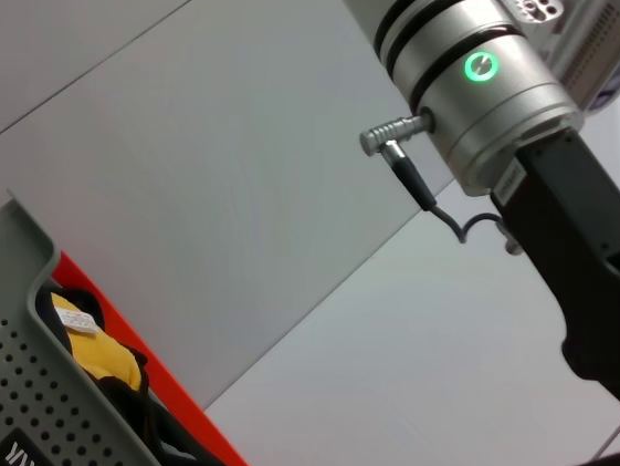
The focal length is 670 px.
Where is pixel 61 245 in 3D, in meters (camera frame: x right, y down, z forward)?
(-0.240, 0.012, 0.648)

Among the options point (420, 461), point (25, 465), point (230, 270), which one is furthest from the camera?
point (230, 270)

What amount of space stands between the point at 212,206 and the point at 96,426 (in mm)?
369

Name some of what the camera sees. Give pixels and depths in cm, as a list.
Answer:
- white label (77, 320): 46.6 cm

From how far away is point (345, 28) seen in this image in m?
0.73

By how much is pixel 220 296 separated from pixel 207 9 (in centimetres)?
30.6

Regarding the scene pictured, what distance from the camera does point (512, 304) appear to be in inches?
27.48

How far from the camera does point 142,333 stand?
722mm

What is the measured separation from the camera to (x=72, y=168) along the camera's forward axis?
2.076ft

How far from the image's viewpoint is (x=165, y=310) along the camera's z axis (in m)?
0.73

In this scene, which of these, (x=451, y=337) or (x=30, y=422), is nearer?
(x=30, y=422)

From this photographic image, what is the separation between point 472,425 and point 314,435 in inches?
6.61

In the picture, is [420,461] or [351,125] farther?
[351,125]

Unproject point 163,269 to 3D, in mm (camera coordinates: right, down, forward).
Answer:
(-156, 39, 711)

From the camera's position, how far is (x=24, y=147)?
606mm

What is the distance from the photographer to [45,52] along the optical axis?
1.941 ft

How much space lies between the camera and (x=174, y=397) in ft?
2.10

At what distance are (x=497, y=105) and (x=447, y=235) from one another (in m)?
0.51
